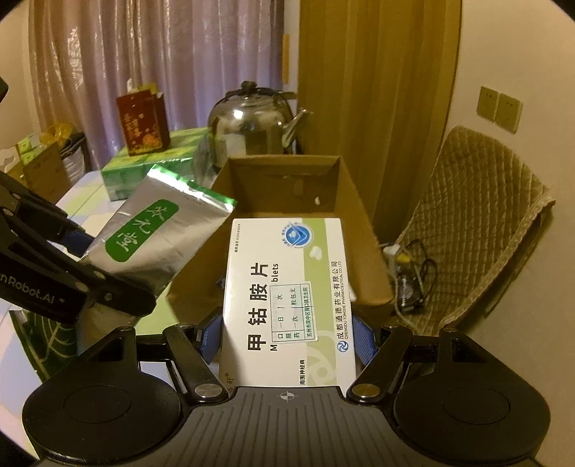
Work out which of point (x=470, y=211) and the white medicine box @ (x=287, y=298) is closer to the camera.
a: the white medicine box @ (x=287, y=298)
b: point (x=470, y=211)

a

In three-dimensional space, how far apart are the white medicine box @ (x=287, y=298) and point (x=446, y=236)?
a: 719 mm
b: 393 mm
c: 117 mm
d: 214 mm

a

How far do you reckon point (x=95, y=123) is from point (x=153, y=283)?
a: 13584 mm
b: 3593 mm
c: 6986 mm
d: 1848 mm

d

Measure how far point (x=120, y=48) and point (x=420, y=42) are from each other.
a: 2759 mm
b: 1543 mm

b

